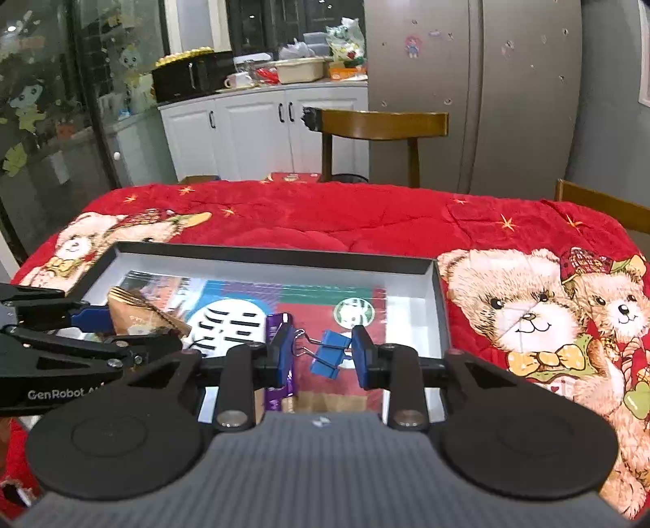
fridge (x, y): (471, 81)
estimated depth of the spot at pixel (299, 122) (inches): 59
